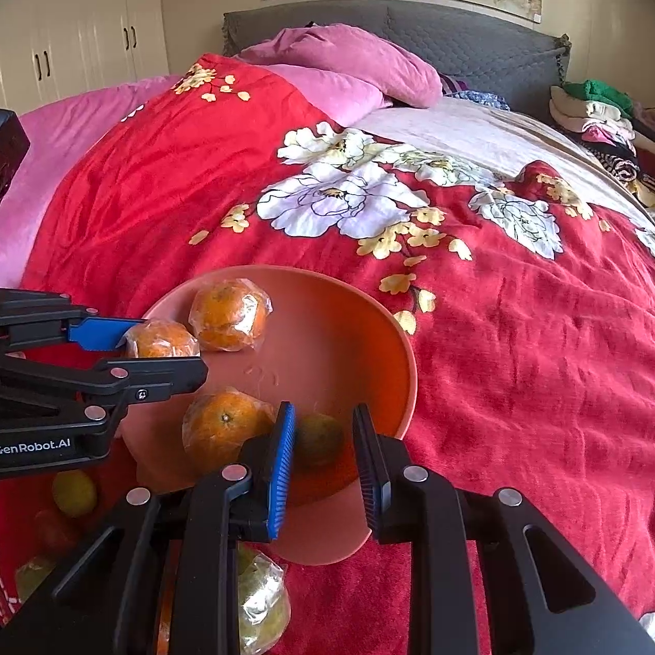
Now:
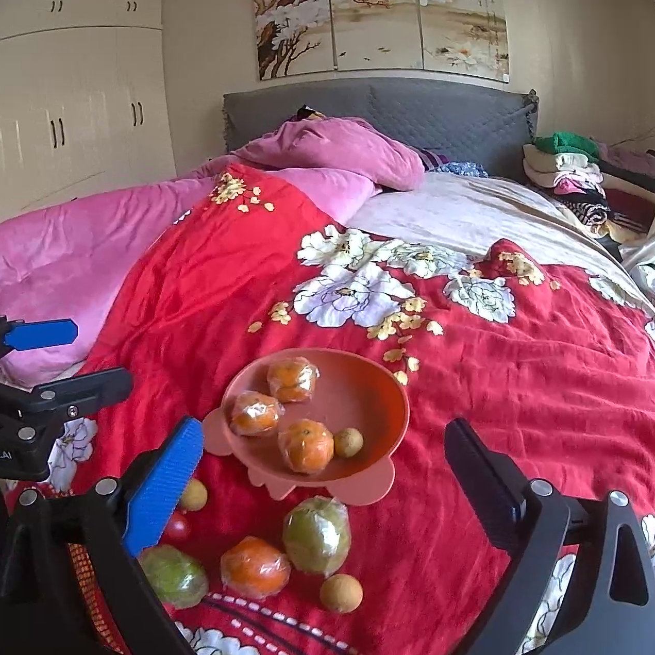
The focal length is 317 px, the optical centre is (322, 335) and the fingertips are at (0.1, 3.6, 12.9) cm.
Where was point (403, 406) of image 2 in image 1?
[407, 370]
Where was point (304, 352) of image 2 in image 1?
[256, 271]
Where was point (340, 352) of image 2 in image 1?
[312, 273]
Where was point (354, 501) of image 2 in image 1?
[301, 558]
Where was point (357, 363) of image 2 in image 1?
[336, 292]
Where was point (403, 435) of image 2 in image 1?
[407, 424]
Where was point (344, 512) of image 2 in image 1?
[278, 574]
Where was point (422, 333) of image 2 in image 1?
[442, 254]
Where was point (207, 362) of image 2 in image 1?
[129, 285]
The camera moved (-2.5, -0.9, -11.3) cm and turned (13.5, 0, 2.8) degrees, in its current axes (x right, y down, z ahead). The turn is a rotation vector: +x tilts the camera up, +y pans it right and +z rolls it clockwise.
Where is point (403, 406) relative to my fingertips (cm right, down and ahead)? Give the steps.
Same point in image 1: (407, 370)
Lens distortion: small
Without the rotation = (407, 370) rotated by (-13.5, 0, -2.8) degrees = (415, 445)
Shift in y = 445 - 406 = 39 px
Pixels from centre = 445 - 335 = 110 px
Depth = (focal length * move down - pixels from centre * move ahead) / shift = (317 * (-0.9) - 110 * (-11.3)) / 39 = (-285.3 - (-1243)) / 39 = 957.7 / 39 = 24.6 cm
Right of the camera ~ 6.5 cm
Down from the camera ~ 5.7 cm
From the fingertips = (right, down, depth) - fingertips = (6.5, 5.7, 24.6) - (0.1, 3.6, 12.9) = (6.4, 2.1, 11.7) cm
Would the fingertips close on that exact spot? no
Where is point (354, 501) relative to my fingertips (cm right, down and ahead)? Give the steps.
Same point in image 1: (301, 558)
Lens distortion: significant, but it mostly cancels in the depth
Without the rotation = (301, 558) rotated by (-13.5, 0, -2.8) degrees = (312, 696)
Shift in y = 696 - 501 = 195 px
Pixels from centre = 696 - 335 = 361 px
Depth = (focal length * move down - pixels from centre * move ahead) / shift = (317 * (-0.9) - 361 * (-11.3)) / 195 = (-285.3 - (-4079.3)) / 195 = 3794 / 195 = 19.5 cm
Right of the camera ~ 2.2 cm
Down from the camera ~ 11.3 cm
From the fingertips = (right, down, depth) - fingertips = (2.2, 11.3, 19.5) - (0.1, 3.6, 12.9) = (2.1, 7.7, 6.6) cm
Would the fingertips close on that exact spot? no
